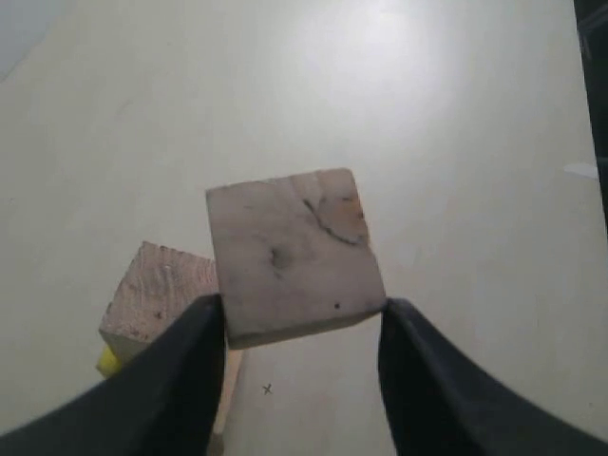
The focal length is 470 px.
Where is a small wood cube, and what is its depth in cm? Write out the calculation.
Pixel: (298, 273)
Endpoints: (216, 270), (369, 242)
Apparent size = √((369 - 216)² + (270 - 242)²) = 156 px
Real size ≈ 3.9 cm
Depth = focal length · real size / apparent size = 470 · 3.9 / 156 = 11.8 cm
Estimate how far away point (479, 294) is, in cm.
45.3
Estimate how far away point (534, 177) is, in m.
0.540
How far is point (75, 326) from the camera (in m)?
0.392
